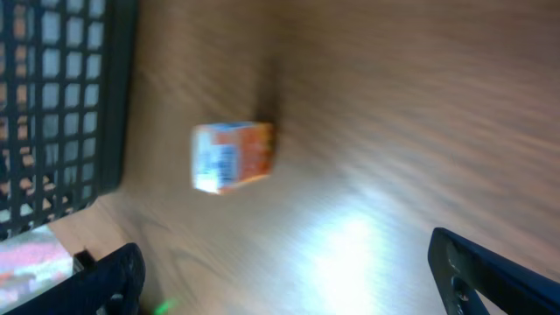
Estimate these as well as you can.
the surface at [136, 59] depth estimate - 14.9 inches
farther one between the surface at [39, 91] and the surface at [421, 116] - the surface at [39, 91]
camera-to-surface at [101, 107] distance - 14.5 inches
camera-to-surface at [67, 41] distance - 12.0 inches
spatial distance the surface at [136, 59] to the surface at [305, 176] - 11.2 inches
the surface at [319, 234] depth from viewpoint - 10.4 inches
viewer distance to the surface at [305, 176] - 10.4 inches
